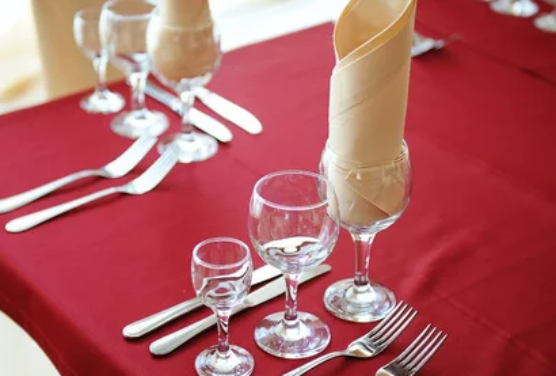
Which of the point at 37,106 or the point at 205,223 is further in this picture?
the point at 37,106

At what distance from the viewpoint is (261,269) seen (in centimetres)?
99

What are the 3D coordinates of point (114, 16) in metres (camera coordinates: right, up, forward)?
(-0.21, 0.22, 1.22)

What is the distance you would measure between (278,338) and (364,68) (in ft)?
0.87

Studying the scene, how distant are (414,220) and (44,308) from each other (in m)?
0.43

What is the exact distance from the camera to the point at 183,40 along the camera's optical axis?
1168 mm

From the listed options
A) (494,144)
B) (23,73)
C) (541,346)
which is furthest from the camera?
(23,73)

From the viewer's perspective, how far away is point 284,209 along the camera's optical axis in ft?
2.77

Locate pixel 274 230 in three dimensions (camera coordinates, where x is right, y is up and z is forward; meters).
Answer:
(0.00, -0.04, 0.86)

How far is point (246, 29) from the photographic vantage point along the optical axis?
2649 millimetres

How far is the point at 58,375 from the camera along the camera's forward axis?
1021 millimetres

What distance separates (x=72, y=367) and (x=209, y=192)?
291 millimetres

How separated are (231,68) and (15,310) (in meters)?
0.57

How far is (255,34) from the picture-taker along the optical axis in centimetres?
262

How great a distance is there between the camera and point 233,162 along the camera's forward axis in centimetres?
120

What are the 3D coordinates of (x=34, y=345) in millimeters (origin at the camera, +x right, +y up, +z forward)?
(-273, -177, 1054)

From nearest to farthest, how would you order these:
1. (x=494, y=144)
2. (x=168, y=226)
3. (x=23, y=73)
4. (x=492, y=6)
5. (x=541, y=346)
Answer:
(x=541, y=346) → (x=168, y=226) → (x=494, y=144) → (x=492, y=6) → (x=23, y=73)

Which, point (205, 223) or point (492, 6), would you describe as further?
point (492, 6)

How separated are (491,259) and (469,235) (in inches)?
1.9

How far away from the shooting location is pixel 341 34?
0.93 m

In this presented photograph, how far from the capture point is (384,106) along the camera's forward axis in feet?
2.90

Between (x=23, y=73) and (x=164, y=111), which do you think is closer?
(x=164, y=111)

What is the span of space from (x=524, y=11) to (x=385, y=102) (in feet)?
2.87
